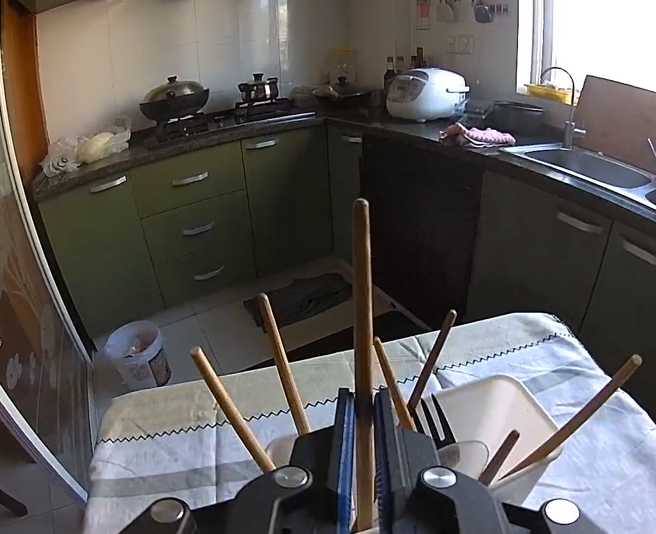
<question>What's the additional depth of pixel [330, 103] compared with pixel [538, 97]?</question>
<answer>0.51 m</answer>
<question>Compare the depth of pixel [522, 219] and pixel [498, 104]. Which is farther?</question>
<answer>pixel [498, 104]</answer>
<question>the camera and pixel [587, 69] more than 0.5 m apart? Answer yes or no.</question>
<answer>yes</answer>
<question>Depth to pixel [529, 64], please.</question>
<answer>1.32 m</answer>
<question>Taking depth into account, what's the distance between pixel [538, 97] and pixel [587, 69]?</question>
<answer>0.25 m</answer>
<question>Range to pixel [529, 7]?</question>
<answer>1.20 m</answer>
